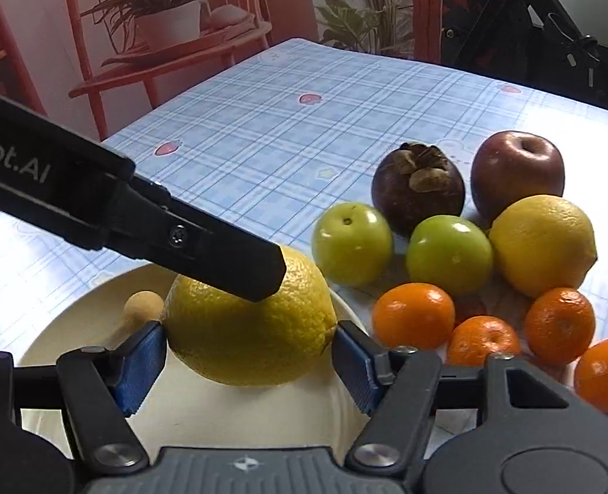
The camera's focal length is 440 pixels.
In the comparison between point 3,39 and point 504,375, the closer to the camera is point 504,375.
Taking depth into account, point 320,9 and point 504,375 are 102cm apart.
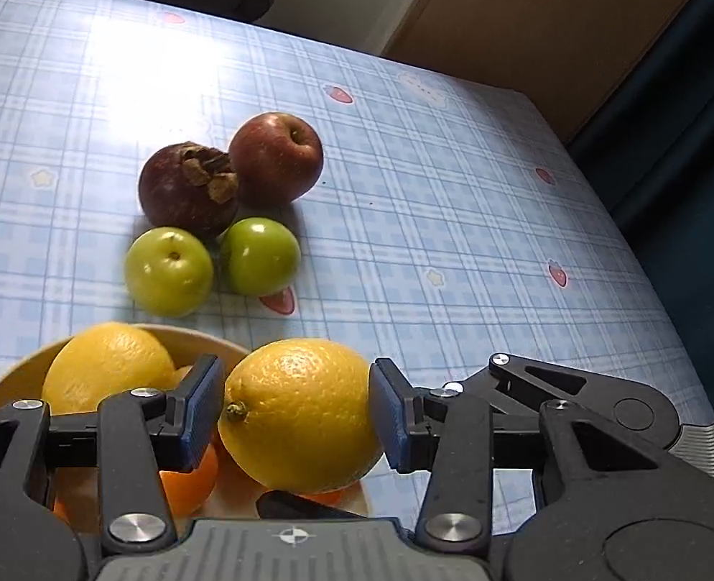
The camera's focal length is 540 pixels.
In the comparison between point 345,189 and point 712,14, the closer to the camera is point 345,189.
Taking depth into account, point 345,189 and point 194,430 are 33cm apart.
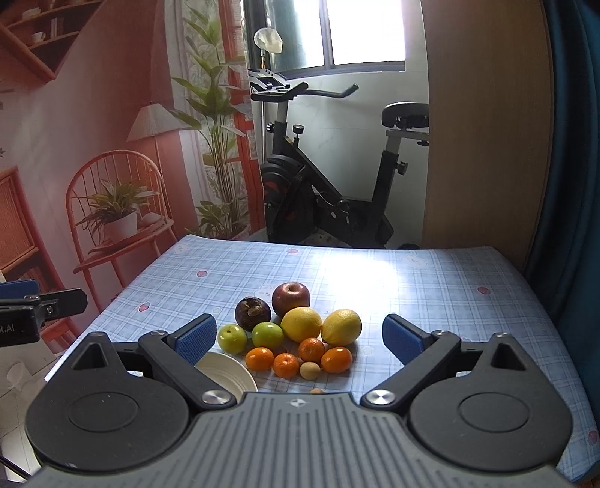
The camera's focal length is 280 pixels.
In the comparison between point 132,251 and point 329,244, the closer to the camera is point 132,251.
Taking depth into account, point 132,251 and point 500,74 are 128cm apart.
